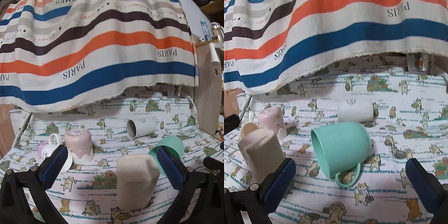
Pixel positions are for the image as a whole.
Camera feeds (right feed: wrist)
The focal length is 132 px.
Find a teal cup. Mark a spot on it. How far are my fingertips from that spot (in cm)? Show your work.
Where the fingertips would meet: at (352, 157), depth ~ 12.9 cm
Teal cup: at (340, 150), depth ~ 19.6 cm
Forward = object depth - fingertip depth = 19.6 - 12.9 = 6.7 cm
Right of the fingertips ~ -1.7 cm
Down from the fingertips ~ 0.8 cm
Distance = sqrt(forward**2 + right**2 + down**2) = sqrt(6.7**2 + (-1.7)**2 + 0.8**2) = 7.0 cm
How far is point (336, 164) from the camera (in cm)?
19.2
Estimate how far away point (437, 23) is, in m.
0.266
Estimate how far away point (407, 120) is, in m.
0.434
